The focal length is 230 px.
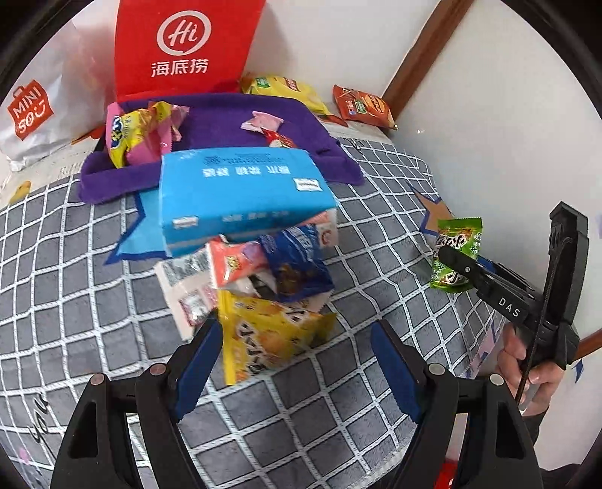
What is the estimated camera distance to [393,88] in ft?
1.630

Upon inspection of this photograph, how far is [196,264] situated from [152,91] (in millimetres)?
333

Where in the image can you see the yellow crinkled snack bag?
[271, 335]

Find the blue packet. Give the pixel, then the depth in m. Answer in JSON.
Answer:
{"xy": [297, 263], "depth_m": 0.182}

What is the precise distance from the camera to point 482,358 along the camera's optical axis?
239 millimetres

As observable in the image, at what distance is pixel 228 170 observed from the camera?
0.591 feet

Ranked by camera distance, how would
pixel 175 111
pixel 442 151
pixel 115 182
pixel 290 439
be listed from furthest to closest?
pixel 442 151, pixel 175 111, pixel 115 182, pixel 290 439

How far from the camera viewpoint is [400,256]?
0.928 feet

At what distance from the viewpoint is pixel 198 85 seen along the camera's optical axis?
0.277 meters

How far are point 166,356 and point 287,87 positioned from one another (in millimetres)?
489

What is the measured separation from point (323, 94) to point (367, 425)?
2.208 ft

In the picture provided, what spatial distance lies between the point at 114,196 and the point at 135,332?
145mm

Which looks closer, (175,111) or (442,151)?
(175,111)

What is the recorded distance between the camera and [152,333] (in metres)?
0.151

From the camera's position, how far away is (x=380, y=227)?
29.3 cm

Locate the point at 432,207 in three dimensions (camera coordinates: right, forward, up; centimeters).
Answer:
(26.1, 38.2, 10.5)

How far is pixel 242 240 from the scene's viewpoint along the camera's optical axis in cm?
20.5

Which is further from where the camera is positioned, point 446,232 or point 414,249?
point 414,249

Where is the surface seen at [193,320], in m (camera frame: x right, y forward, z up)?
(-0.079, 0.160, -0.045)
